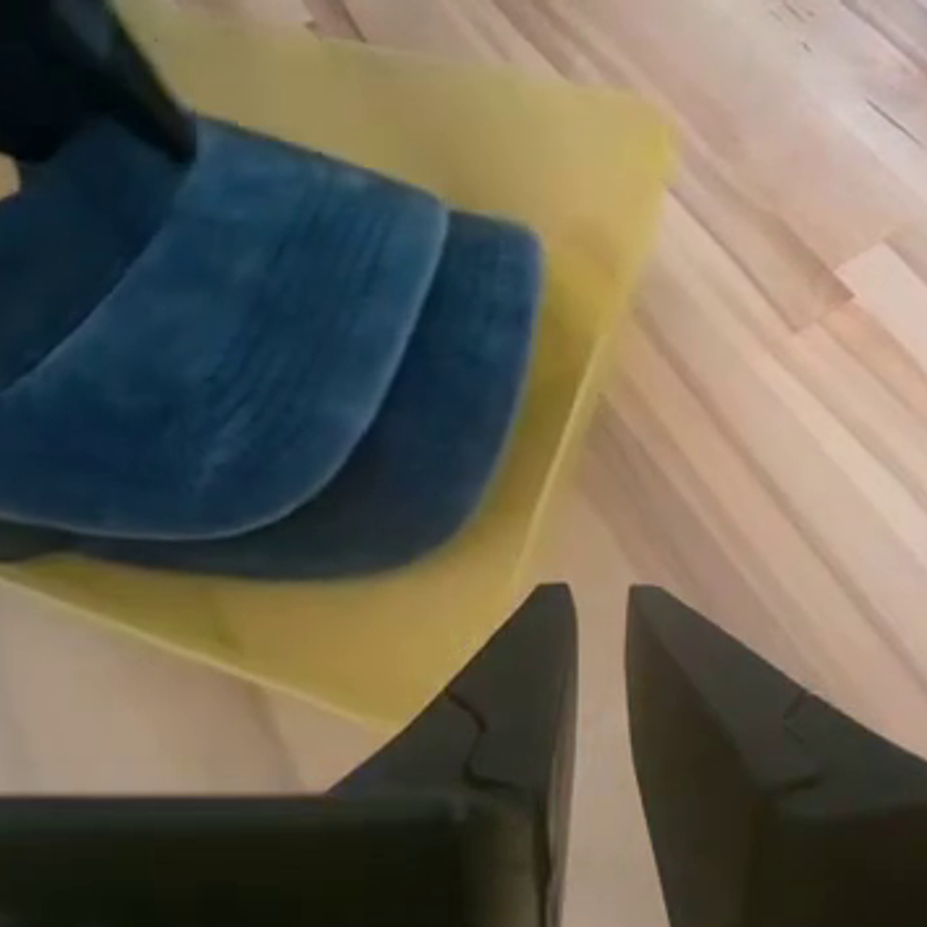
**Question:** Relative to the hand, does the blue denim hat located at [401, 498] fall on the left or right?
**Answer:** Left

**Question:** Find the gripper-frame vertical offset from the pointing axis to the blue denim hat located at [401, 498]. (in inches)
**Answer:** Down by 1.3 in

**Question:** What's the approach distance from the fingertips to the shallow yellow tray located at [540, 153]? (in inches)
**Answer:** 9.7 in

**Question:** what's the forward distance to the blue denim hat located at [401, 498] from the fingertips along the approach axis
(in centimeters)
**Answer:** 12.5 cm

